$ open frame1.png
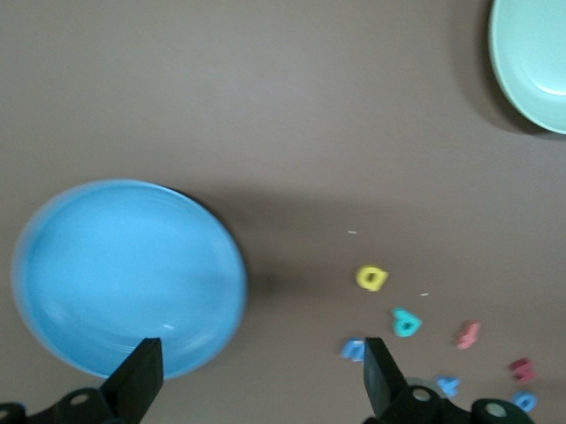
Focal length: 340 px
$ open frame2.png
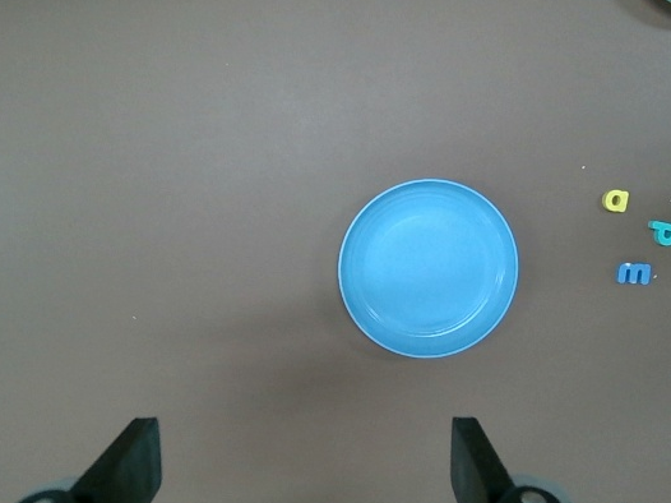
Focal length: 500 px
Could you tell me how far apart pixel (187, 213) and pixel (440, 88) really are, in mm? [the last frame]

about 312 millimetres

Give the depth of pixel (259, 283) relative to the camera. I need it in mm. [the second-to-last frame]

about 349 millimetres

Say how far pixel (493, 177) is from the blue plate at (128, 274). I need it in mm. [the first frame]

about 378 millimetres

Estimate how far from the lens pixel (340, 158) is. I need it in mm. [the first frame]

about 330 millimetres

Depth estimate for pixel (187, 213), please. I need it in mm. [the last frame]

about 551 millimetres

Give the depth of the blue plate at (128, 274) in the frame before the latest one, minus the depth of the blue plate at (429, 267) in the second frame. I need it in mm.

-228 millimetres

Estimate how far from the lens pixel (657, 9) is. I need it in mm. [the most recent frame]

about 530 millimetres

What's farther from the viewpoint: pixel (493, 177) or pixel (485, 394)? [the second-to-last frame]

pixel (485, 394)

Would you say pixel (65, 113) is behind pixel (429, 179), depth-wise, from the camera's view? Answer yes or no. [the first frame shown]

no

